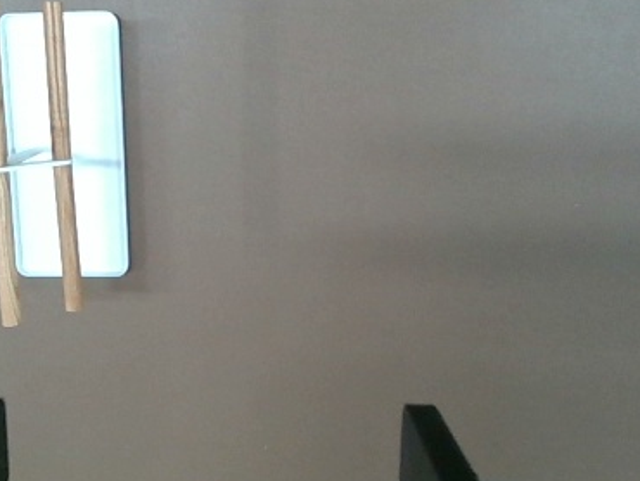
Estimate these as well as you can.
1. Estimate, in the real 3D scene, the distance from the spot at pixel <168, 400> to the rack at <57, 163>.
about 270 millimetres
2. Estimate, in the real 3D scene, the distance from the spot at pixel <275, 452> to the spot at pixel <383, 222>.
about 249 millimetres
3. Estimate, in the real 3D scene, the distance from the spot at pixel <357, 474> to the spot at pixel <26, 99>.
about 473 millimetres
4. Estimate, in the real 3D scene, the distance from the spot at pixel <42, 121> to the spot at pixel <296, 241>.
about 252 millimetres
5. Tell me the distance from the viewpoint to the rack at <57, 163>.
about 491 millimetres
